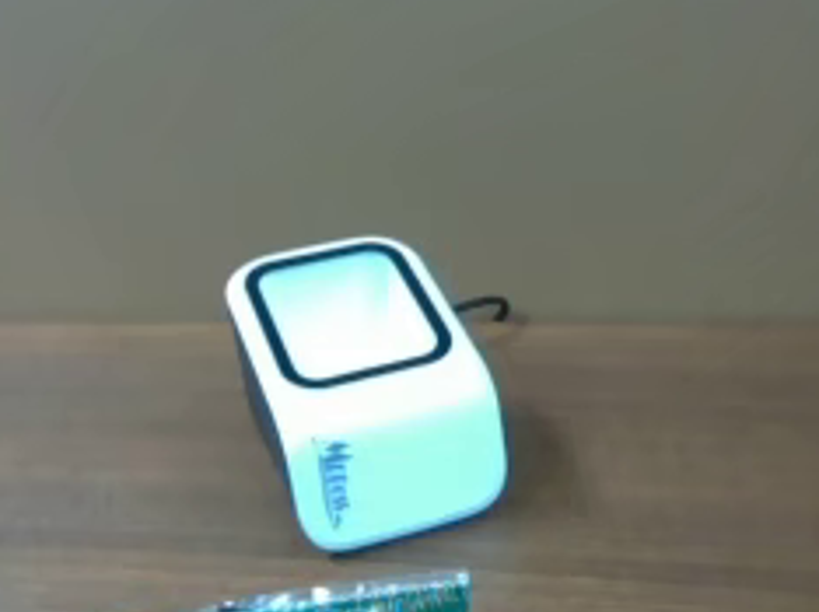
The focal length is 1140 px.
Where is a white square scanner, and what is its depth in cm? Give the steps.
Position in the image: (362, 361)
Edge pixels: (256, 418), (478, 355)
Size in the image = sqrt((478 - 256)^2 + (418 - 355)^2) = 231 px
Actual size ≈ 9.2 cm
Depth = focal length * actual size / size in the image = 1140 * 9.2 / 231 = 45.4 cm
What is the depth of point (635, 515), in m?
0.457
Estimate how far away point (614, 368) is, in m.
0.581
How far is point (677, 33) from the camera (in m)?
0.562
